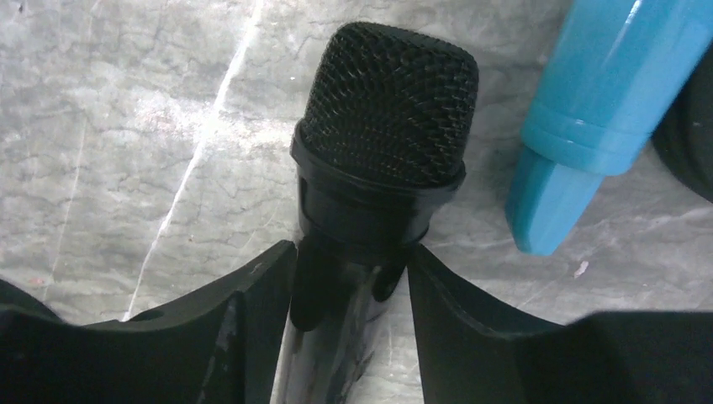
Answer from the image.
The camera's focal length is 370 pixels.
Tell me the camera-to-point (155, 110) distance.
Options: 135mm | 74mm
135mm
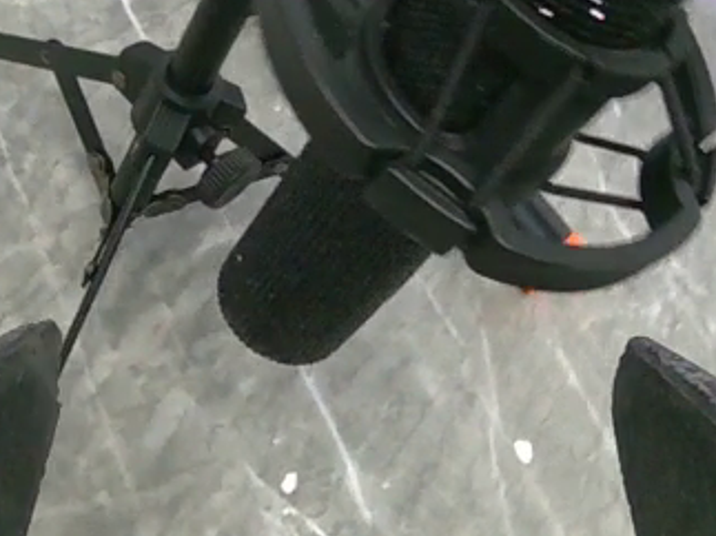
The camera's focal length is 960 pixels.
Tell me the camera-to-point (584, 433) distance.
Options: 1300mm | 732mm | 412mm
412mm
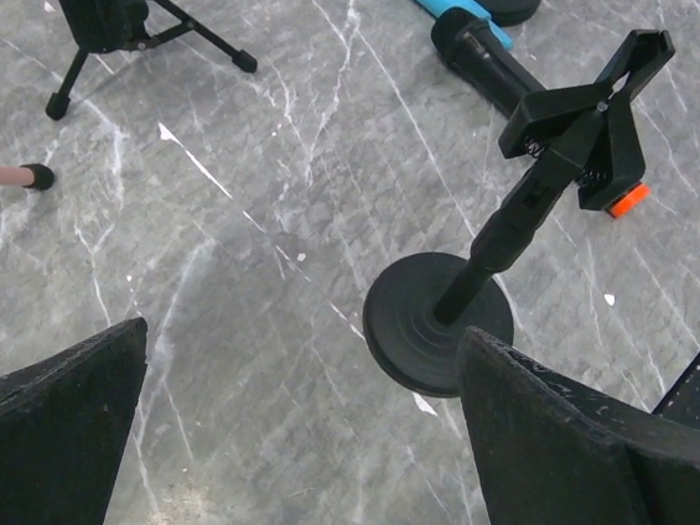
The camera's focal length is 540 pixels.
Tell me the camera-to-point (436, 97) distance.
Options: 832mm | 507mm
507mm
